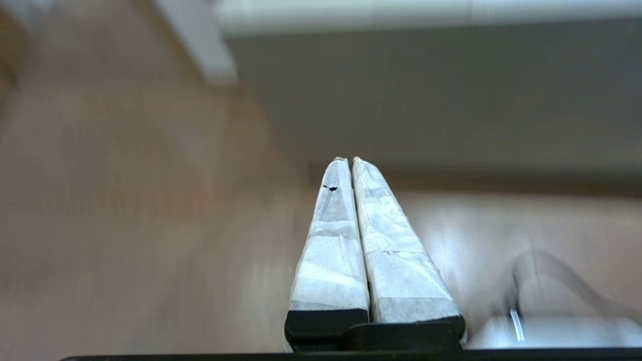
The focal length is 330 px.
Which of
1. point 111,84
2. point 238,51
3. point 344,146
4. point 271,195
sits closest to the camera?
point 238,51

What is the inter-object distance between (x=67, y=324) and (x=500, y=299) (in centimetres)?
120.2

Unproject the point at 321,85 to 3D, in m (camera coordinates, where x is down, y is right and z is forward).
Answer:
(-0.173, -0.001, 0.569)

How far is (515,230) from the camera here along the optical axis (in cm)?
88.2

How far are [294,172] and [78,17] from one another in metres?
1.295

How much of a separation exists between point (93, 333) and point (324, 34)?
1023 millimetres

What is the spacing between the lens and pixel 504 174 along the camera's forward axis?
34.88 inches

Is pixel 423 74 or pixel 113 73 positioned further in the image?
pixel 113 73

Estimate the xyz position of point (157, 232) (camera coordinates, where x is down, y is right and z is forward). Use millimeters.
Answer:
(146, -512, 1011)

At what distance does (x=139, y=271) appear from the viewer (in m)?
0.974

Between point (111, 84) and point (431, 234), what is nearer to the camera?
point (431, 234)

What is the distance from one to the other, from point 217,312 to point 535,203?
3.049ft

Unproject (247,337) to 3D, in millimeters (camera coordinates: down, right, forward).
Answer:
(405, -202, 870)

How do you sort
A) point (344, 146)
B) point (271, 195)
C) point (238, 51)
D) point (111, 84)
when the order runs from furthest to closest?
point (111, 84) > point (271, 195) > point (344, 146) > point (238, 51)

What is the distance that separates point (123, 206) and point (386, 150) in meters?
0.861

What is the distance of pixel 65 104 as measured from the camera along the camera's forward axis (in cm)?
125.7

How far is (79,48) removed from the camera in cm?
136.6

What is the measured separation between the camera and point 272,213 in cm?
98.8

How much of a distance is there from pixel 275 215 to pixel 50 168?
856 millimetres

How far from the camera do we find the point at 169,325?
0.906 m

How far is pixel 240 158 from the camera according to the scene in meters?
1.072

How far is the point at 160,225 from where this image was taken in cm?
101.9
